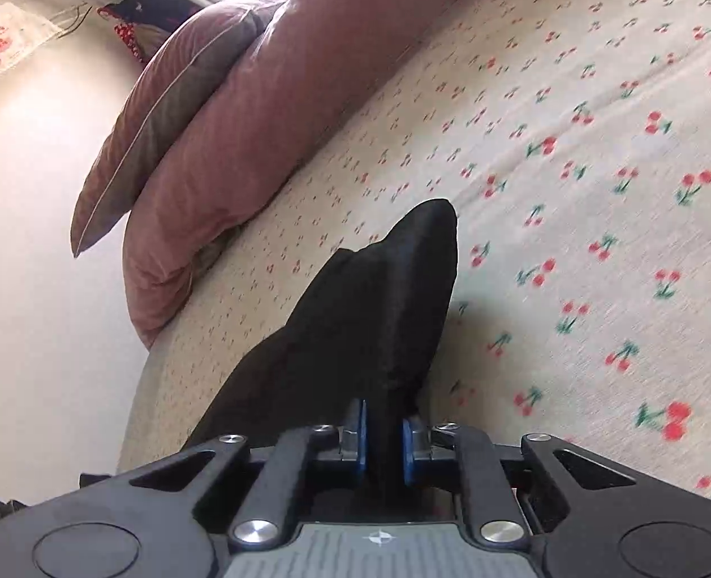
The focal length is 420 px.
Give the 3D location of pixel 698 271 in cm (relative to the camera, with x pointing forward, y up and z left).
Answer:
(10.9, 0.8, -11.7)

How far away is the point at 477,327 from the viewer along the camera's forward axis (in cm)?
18.6

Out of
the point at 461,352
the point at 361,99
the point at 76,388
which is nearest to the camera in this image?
the point at 461,352

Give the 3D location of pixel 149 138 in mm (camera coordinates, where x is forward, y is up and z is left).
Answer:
(680, 280, 386)

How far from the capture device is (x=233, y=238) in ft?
2.370

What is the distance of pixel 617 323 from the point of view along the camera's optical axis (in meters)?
0.129

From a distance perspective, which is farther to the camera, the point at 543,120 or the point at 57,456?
the point at 57,456

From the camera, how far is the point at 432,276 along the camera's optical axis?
0.153 m

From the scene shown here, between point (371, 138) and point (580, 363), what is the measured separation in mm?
347

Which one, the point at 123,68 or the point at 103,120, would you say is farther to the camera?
the point at 123,68

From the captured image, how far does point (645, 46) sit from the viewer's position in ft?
0.548

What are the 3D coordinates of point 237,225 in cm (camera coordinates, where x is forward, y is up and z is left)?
(70.0, 10.9, 20.4)

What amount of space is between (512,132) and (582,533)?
233mm

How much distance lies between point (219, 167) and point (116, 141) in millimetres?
281

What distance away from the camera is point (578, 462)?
0.241 feet

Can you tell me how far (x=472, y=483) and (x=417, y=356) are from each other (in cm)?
7.5

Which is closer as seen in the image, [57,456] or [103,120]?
[57,456]

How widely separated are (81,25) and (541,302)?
2918mm

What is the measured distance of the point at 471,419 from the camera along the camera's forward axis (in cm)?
16.5

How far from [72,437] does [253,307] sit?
3.704 ft

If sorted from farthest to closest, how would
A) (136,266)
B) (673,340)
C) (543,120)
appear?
(136,266) → (543,120) → (673,340)

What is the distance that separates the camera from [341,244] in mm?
356

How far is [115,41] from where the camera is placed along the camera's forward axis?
1.990 metres
